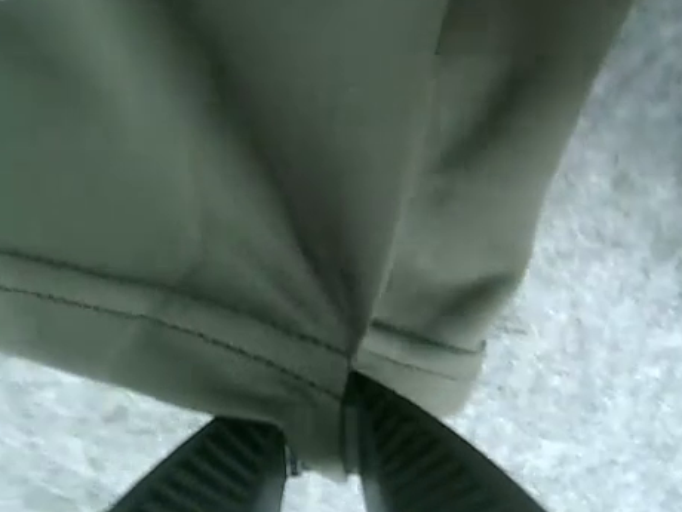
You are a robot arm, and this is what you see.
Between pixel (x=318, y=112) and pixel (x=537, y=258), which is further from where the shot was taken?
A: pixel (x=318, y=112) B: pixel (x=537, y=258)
B: pixel (x=537, y=258)
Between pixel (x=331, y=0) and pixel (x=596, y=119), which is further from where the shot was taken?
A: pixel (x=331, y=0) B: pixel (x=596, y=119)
B: pixel (x=596, y=119)
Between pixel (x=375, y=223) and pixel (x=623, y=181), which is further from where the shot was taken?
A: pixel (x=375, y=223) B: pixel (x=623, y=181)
B: pixel (x=623, y=181)
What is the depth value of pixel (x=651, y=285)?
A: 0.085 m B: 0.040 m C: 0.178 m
C: 0.178 m
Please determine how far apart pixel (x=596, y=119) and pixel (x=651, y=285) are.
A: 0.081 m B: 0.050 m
B: 0.050 m
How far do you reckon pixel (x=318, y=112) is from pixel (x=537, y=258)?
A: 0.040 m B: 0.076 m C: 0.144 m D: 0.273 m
B: 0.076 m
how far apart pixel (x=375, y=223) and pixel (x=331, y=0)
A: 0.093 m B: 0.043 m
B: 0.043 m
